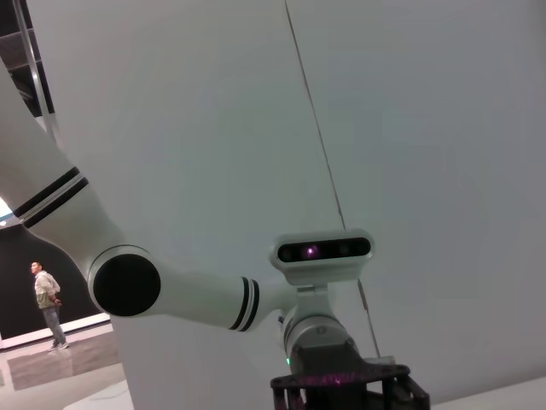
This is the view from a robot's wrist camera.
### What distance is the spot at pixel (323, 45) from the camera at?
75.9 cm

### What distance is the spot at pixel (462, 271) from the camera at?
77.7 cm

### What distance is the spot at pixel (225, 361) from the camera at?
80.6 cm

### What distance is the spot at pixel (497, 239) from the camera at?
76.8 cm

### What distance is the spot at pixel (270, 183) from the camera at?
77.4 cm

